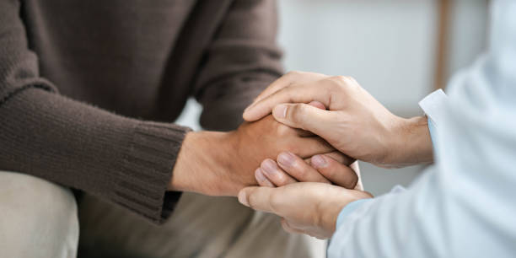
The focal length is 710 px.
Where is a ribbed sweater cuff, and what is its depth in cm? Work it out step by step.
Position in the image: (150, 170)
Edge pixels: (142, 215), (158, 123)
Size in pixels = sqrt((158 - 142)^2 + (215 - 123)^2) = 93 px
Physical size ≈ 9.2 cm
Depth = focal length * physical size / size in pixels = 710 * 9.2 / 93 = 70.2 cm
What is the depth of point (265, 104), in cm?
69.5
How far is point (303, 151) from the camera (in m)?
0.69
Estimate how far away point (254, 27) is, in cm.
91.8
